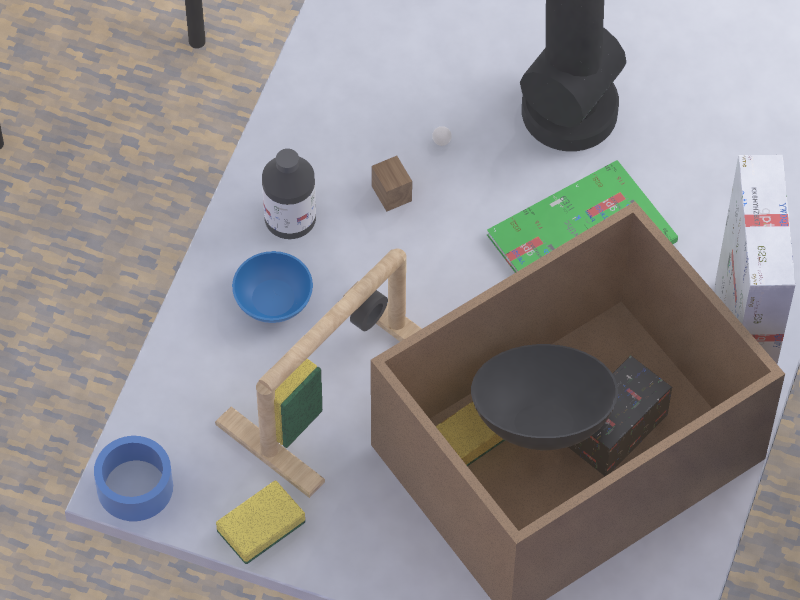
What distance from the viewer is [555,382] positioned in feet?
12.368

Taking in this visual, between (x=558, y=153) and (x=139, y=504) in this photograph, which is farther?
(x=558, y=153)

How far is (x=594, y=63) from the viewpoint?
3.927 metres

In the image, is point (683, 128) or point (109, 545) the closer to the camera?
point (683, 128)

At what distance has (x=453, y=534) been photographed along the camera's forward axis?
12.128 feet

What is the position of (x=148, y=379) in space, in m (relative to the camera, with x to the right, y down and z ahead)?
(-0.323, 0.102, 3.857)

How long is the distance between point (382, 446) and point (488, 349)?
18.1 centimetres

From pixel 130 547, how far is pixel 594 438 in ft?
3.354

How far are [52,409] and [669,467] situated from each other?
132.1 centimetres

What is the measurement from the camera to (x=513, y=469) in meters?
3.789

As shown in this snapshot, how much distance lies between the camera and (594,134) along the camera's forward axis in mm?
4015

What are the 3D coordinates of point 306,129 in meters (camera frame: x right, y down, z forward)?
(-0.126, -0.230, 4.056)

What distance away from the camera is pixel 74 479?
4.555 metres

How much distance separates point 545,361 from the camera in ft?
12.375

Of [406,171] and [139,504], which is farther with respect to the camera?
[406,171]

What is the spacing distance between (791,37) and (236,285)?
861mm

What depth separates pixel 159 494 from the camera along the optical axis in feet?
12.213
